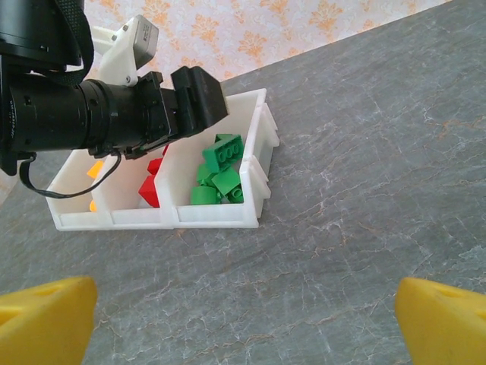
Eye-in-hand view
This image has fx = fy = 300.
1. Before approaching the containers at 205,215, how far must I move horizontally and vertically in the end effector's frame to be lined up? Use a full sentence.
The sideways and vertical offset from the gripper's axis to the containers at 205,215 is 5.0 cm to the left and 12.3 cm down.
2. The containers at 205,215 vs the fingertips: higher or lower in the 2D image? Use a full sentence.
In the 2D image, the containers at 205,215 appears higher than the fingertips.
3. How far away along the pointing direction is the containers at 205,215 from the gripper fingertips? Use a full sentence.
The along-axis distance from the fingertips to the containers at 205,215 works out to 23.5 cm.
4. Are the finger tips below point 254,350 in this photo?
No.
